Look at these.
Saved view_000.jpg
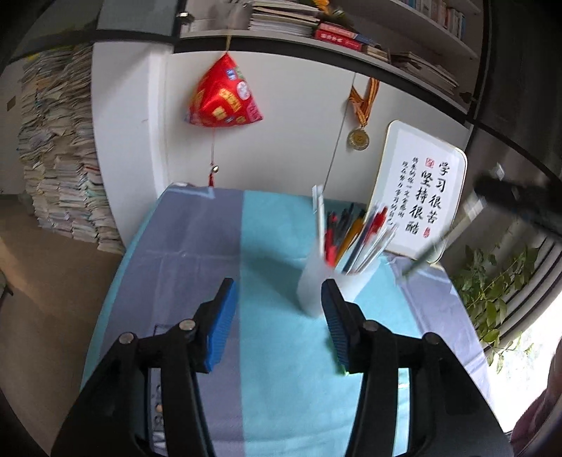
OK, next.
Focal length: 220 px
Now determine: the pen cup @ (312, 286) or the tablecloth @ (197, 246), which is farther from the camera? tablecloth
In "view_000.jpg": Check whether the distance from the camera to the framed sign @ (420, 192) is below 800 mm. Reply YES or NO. YES.
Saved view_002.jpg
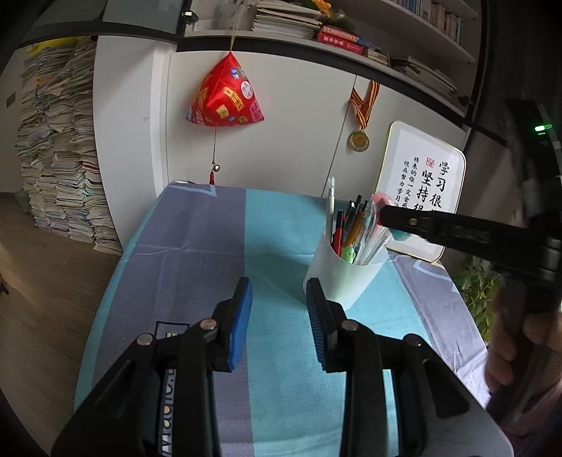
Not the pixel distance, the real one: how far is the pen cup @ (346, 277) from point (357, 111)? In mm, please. 513
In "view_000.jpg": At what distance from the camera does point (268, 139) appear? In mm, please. 576
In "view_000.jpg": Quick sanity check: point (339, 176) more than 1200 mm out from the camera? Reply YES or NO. NO.
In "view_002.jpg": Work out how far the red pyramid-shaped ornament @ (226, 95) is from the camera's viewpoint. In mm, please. 375
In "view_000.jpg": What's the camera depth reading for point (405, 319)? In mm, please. 260
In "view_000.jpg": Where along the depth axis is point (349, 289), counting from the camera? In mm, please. 211
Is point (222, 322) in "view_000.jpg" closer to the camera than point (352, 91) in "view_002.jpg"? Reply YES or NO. YES.
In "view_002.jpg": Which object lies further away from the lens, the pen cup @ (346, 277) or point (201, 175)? point (201, 175)
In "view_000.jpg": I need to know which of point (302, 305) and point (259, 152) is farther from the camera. point (259, 152)
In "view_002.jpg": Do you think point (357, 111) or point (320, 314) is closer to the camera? point (320, 314)
